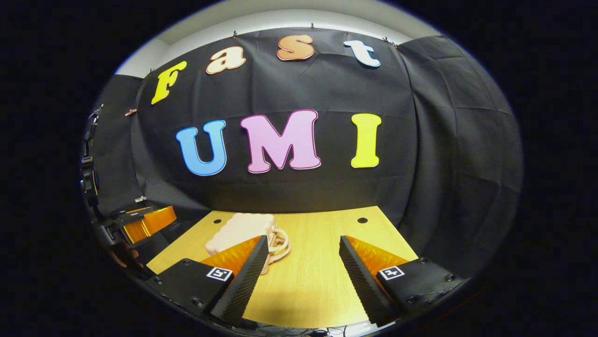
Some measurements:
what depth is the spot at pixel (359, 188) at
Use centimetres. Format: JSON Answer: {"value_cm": 78.1}
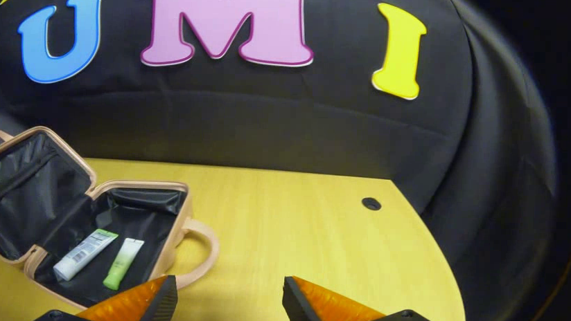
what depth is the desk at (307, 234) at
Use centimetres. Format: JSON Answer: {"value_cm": 42.3}
